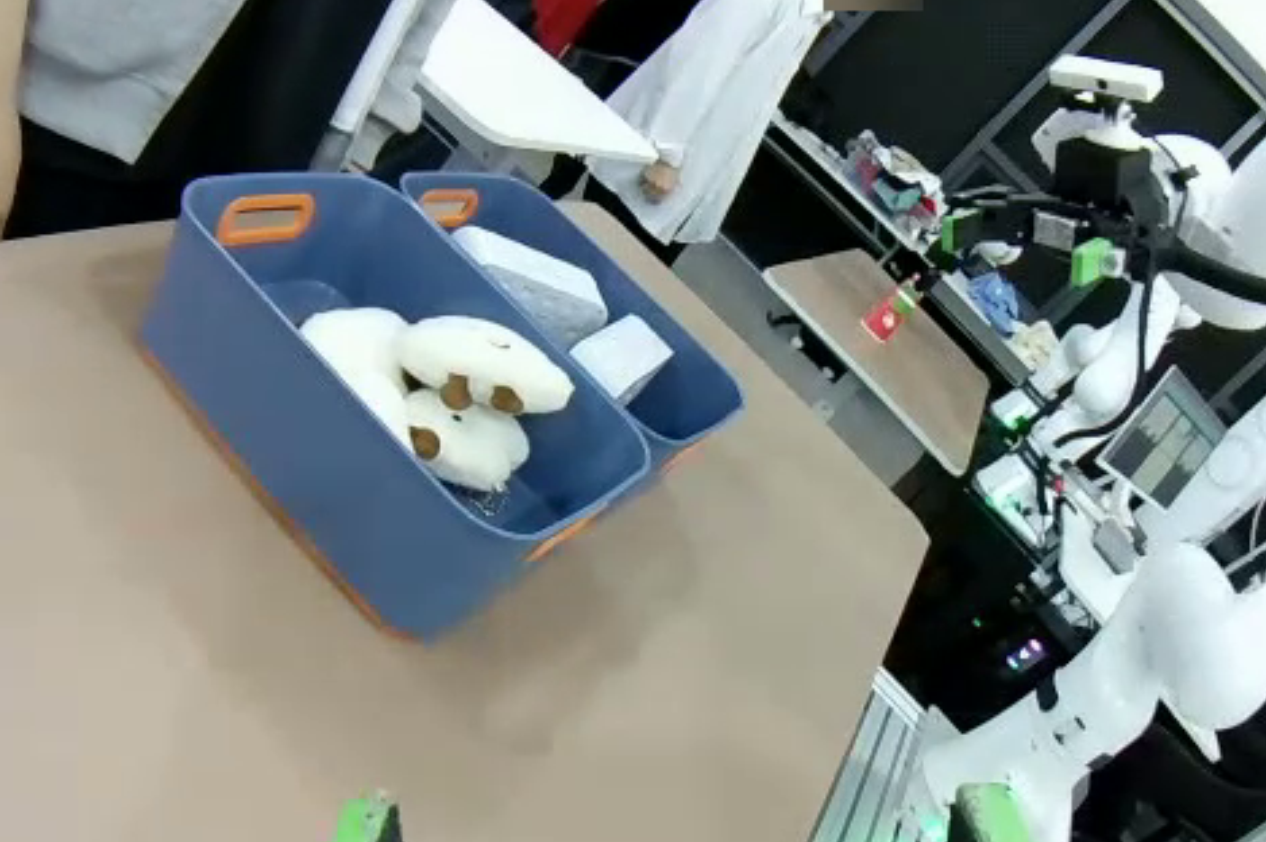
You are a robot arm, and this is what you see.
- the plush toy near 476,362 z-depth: 53.3 centimetres
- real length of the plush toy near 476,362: 9.7 centimetres
